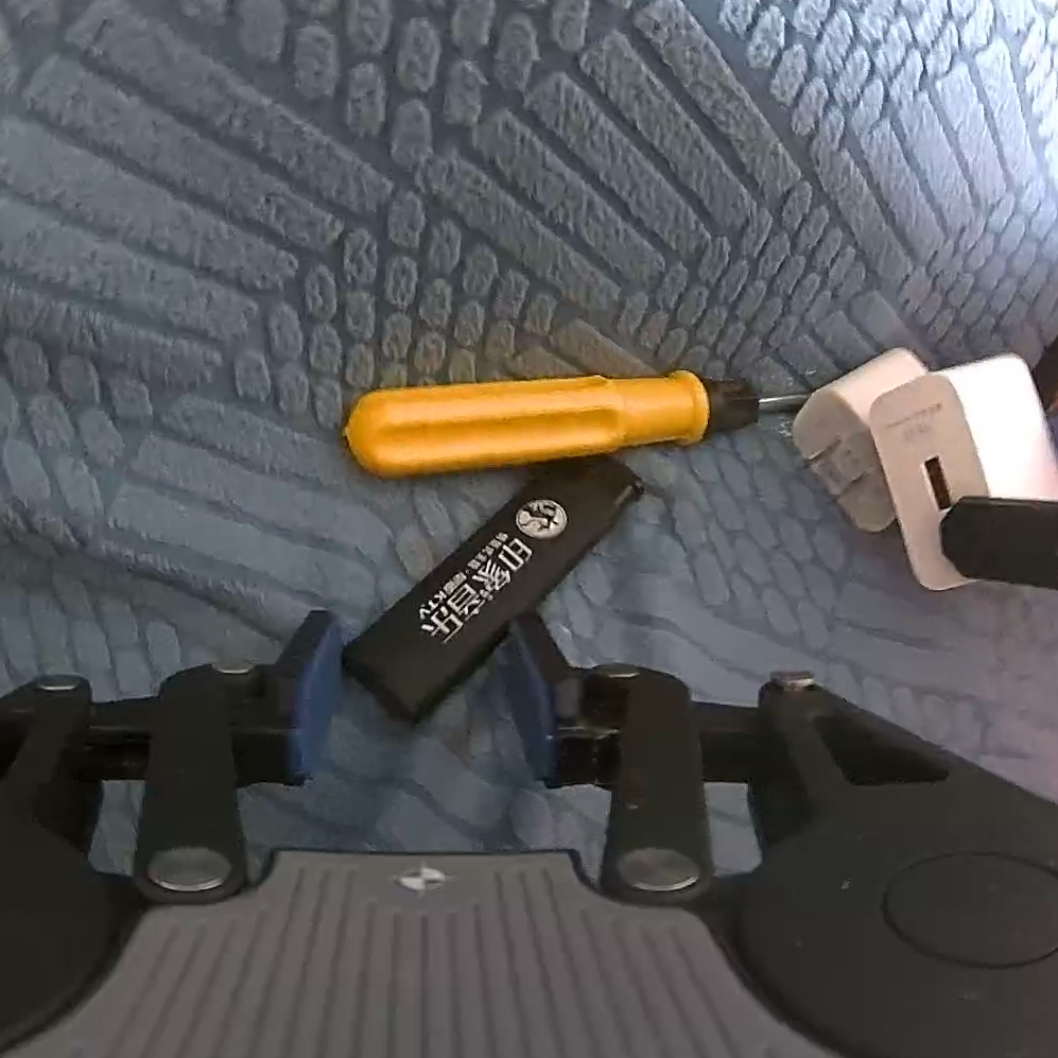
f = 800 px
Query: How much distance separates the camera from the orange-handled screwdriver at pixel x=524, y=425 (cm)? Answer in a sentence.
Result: The depth of the orange-handled screwdriver at pixel x=524, y=425 is 16.6 centimeters.
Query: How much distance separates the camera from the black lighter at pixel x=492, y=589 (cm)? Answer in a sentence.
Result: The depth of the black lighter at pixel x=492, y=589 is 15.9 centimeters.
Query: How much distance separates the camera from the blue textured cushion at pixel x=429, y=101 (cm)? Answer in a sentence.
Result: The depth of the blue textured cushion at pixel x=429, y=101 is 11.1 centimeters.
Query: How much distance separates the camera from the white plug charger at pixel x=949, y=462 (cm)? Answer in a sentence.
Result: The depth of the white plug charger at pixel x=949, y=462 is 16.1 centimeters.
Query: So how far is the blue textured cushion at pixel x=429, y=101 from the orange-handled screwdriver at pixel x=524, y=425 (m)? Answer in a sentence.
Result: The orange-handled screwdriver at pixel x=524, y=425 lies at a distance from the blue textured cushion at pixel x=429, y=101 of about 0.075 meters.
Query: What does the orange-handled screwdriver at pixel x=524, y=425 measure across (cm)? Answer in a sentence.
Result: The orange-handled screwdriver at pixel x=524, y=425 has a width of 1.8 centimeters.
